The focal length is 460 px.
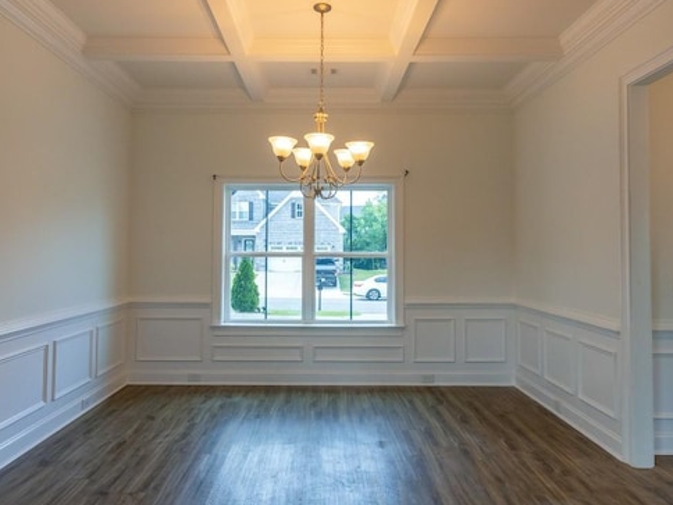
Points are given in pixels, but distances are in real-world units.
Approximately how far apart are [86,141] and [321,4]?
89.2 inches

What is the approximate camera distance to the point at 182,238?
4.72 m

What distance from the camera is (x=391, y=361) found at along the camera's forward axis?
4.79 m

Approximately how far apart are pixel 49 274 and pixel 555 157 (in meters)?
4.13

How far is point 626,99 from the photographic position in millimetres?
3045

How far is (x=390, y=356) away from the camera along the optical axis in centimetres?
479

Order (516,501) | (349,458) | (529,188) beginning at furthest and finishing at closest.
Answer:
(529,188) → (349,458) → (516,501)

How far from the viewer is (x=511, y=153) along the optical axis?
487 centimetres

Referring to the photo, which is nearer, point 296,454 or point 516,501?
point 516,501

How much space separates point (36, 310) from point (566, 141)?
422cm

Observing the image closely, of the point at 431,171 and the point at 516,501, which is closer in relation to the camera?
the point at 516,501

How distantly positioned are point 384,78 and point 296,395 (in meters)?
3.05

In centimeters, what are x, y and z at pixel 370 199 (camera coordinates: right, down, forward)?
(36, -57, 496)

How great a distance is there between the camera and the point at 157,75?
4231 mm

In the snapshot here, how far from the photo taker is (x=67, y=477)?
2722 millimetres

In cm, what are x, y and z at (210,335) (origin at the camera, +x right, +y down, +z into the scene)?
(-130, 86, 473)

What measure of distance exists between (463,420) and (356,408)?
893 millimetres

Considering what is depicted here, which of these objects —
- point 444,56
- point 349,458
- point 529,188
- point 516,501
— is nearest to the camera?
point 516,501

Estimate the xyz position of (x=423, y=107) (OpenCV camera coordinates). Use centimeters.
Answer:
(89, -150, 479)

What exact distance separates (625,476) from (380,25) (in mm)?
3404

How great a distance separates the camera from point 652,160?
127 inches

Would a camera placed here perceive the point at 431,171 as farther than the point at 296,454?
Yes

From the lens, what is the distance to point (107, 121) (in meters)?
4.19
